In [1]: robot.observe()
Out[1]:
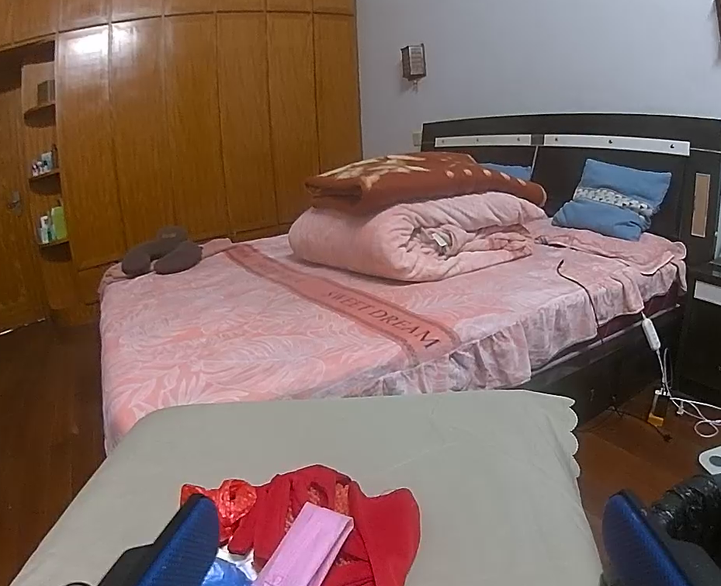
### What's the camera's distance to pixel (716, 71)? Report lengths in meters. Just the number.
1.36

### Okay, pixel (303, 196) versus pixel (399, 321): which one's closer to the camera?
pixel (399, 321)

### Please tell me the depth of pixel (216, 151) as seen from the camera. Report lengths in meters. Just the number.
3.20

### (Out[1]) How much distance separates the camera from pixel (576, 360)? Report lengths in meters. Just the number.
1.25

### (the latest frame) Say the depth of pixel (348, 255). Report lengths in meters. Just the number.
1.44

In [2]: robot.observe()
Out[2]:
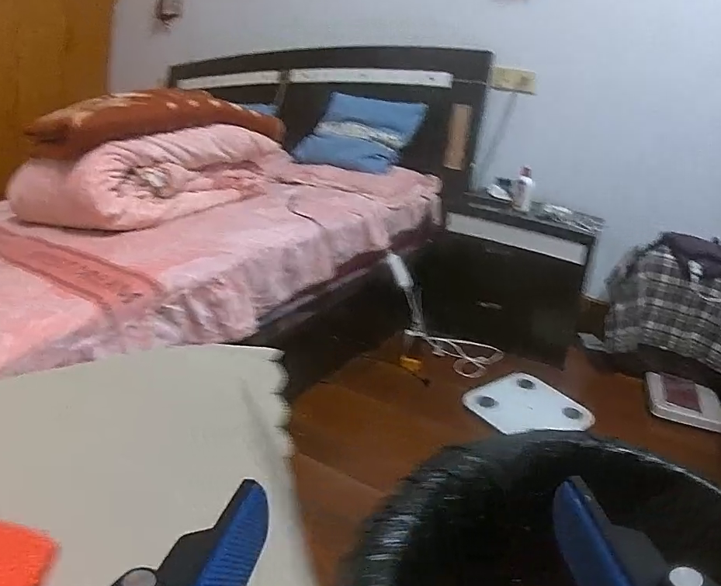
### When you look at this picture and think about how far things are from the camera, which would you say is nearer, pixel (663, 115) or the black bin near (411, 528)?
black bin near (411, 528)

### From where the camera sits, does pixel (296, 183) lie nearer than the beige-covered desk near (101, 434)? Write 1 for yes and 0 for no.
0

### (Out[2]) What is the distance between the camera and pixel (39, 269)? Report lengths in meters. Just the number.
0.85

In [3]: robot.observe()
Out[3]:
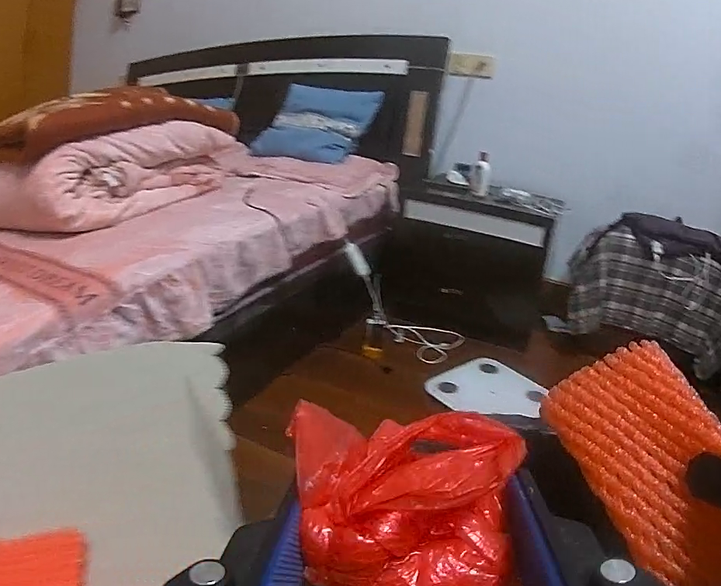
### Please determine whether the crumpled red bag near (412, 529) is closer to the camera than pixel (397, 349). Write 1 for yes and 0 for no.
1

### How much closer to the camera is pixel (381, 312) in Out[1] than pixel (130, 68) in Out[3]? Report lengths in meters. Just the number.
1.27

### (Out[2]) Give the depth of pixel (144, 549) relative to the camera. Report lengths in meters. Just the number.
0.24

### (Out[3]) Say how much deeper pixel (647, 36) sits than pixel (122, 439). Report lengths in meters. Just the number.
0.97

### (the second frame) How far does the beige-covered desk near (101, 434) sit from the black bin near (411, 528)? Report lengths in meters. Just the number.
0.26

